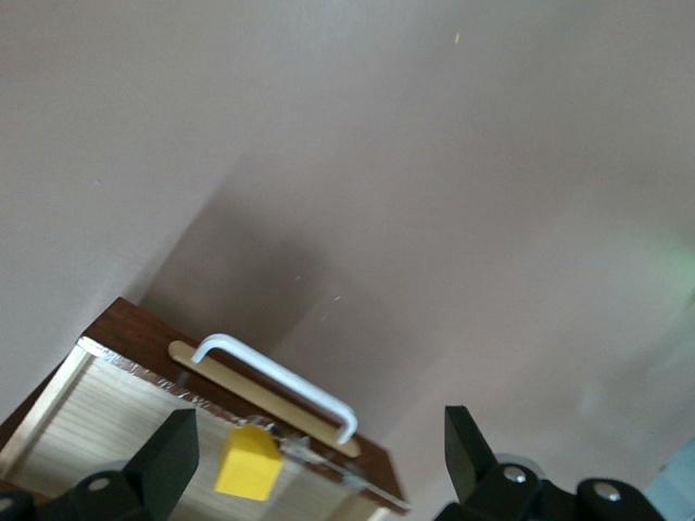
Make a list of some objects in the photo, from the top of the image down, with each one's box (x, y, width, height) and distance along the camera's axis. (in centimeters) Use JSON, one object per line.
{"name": "wooden drawer", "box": [0, 298, 409, 223], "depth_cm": 38.0}
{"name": "yellow block", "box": [215, 424, 67, 76], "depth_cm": 36.8}

